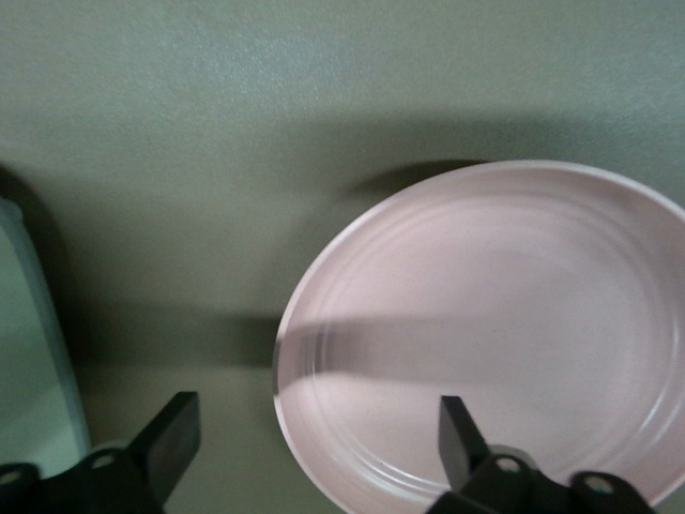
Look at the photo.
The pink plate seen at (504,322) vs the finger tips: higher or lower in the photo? higher
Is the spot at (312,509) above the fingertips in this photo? no
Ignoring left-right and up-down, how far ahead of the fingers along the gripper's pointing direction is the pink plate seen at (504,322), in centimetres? 3.2 cm
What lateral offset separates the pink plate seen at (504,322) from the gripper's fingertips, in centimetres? 8.5 cm to the right
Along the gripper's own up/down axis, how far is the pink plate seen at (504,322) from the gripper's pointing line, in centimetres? 3.1 cm up
